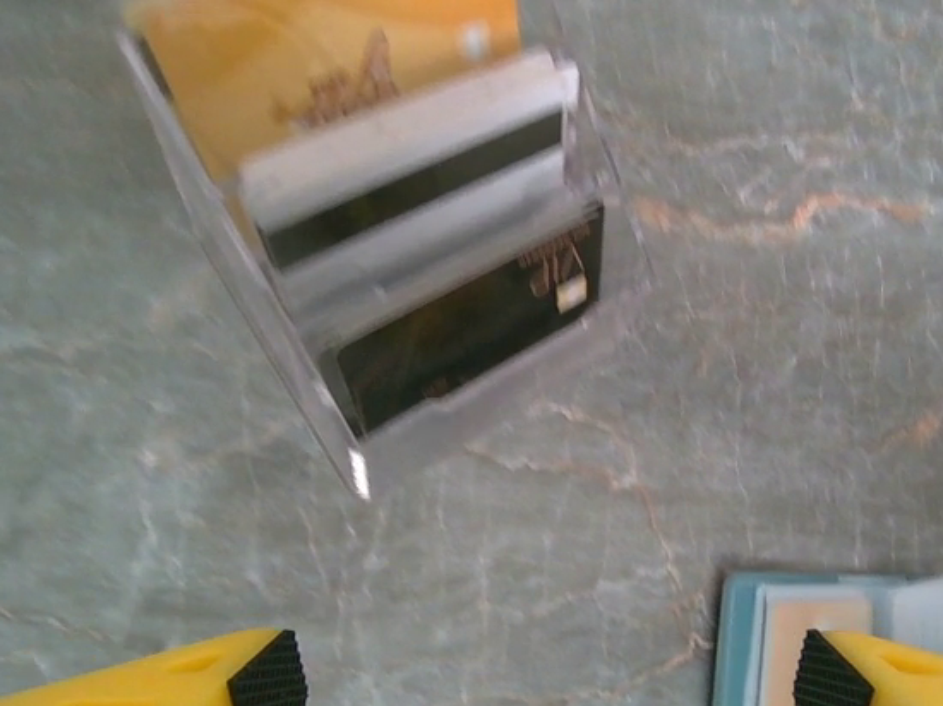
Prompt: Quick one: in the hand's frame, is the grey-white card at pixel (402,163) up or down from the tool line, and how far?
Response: Up by 5.6 centimeters

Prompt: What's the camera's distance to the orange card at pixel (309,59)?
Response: Approx. 15.4 centimeters

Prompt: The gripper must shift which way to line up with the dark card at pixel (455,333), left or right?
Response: Left

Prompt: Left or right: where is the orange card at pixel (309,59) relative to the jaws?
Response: Left

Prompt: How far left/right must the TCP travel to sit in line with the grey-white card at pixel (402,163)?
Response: Left by 3.6 centimeters

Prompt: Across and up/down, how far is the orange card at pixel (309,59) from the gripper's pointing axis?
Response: Left by 5.6 centimeters and up by 7.8 centimeters

